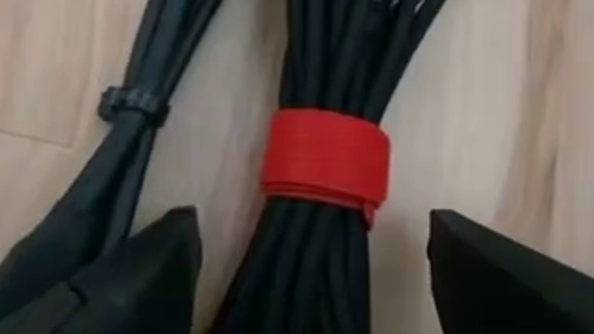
Question: Estimate how far from the lens the red strap @ (327, 162) is.
1: 0.166 m 2: 0.056 m 3: 0.097 m 4: 0.033 m
Answer: 3

Question: More than 0.2 m between the camera and the surface at (448, 294)?
1: Yes 2: No
Answer: 2

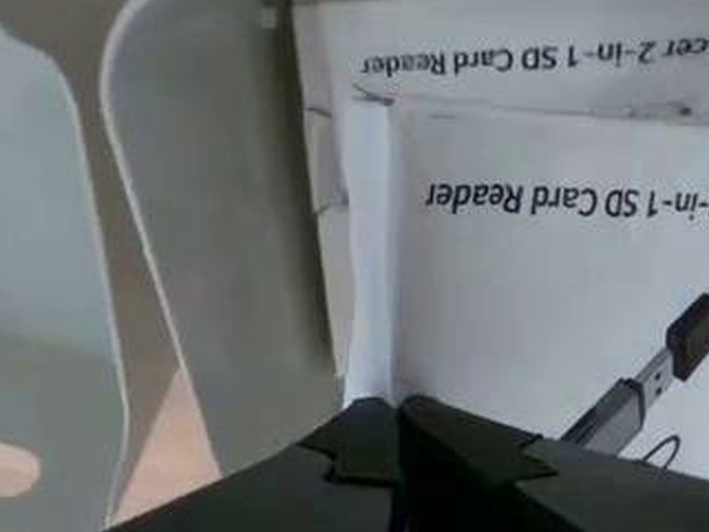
Question: Estimate how far from the lens the surface at (208, 96) is.
1: 0.148 m 2: 0.080 m
Answer: 1

Question: More than 0.1 m between the camera and the surface at (5, 438)?
1: Yes 2: No
Answer: 1

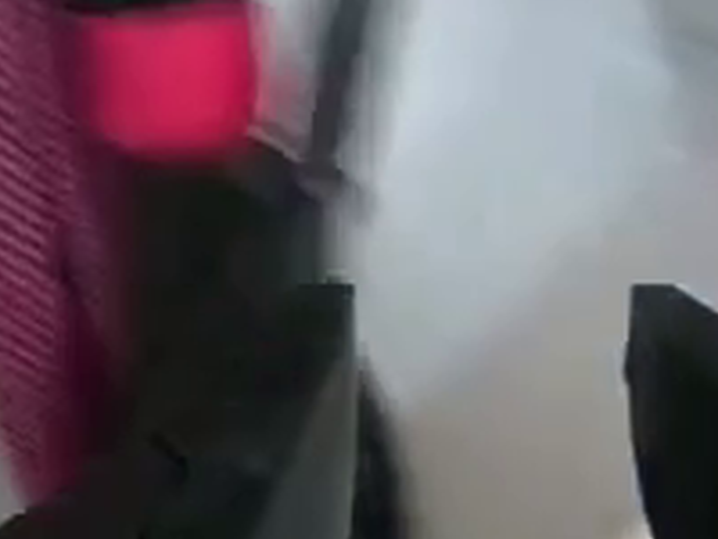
Question: Estimate how far from the lens the surface at (95, 145) is.
1: 0.060 m 2: 0.127 m
Answer: 2

Question: More than 0.4 m between the camera and the surface at (619, 131)?
1: Yes 2: No
Answer: 2

